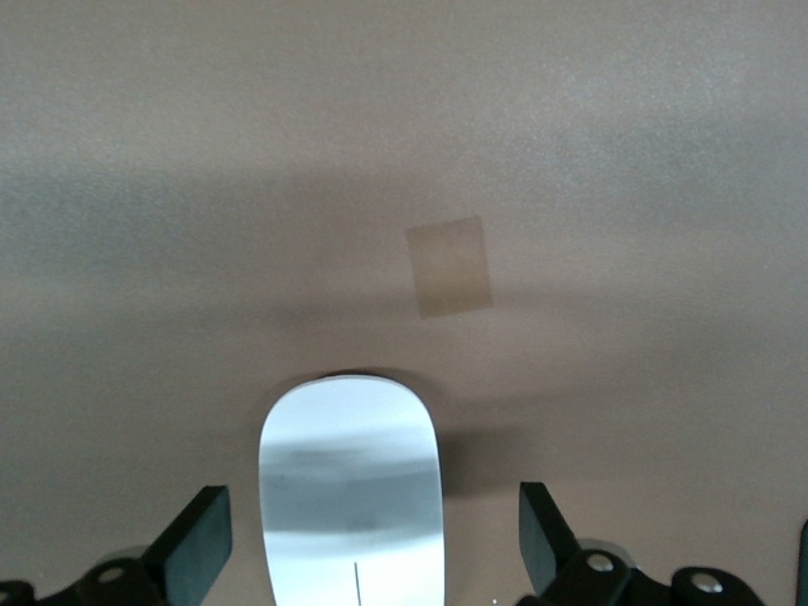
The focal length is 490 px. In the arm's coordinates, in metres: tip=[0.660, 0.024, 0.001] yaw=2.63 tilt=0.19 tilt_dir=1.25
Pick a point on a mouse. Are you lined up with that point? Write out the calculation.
Mouse: at (352, 494)
Spot straight below the gripper: (377, 493)
Error right in the picture ~ -0.008 m
Error up in the picture ~ 0.000 m
Picture right, in the arm's axes = (cos(yaw), sin(yaw)) = (cos(2.63), sin(2.63)) = (-0.872, 0.490)
Picture up, in the arm's axes = (-sin(yaw), cos(yaw)) = (-0.490, -0.872)
Move = error right * picture right + error up * picture up = -0.008 * (-0.872, 0.490) + 0.000 * (-0.490, -0.872) = (0.007, -0.004) m
Goal = tip + move = (0.660, 0.024) + (0.007, -0.004) = (0.667, 0.020) m
Distance to move = sqrt(0.007**2 + (-0.004)**2) = 0.008 m
Lined up (within 0.02 m)? 0.008 < 0.02, so yes
